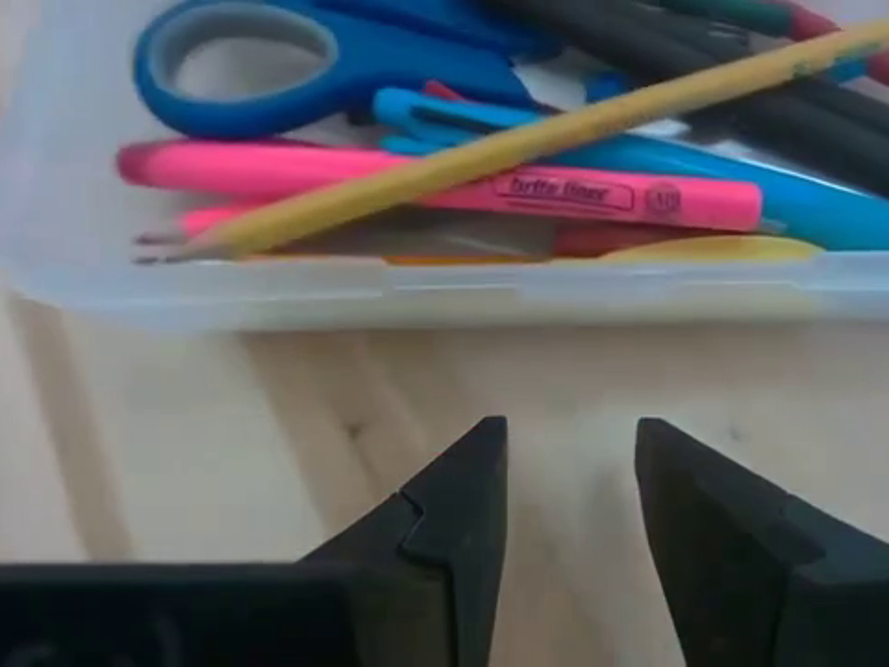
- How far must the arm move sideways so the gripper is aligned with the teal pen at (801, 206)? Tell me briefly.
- Something like 5.3 centimetres right.
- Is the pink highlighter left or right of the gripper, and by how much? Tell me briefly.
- 0.3 centimetres right or so.
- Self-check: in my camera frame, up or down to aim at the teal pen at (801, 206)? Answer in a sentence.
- Camera frame says up.
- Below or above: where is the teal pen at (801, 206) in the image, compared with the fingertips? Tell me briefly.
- In the image, the teal pen at (801, 206) is above the fingertips.
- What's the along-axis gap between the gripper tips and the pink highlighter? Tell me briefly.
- Something like 4.0 centimetres.
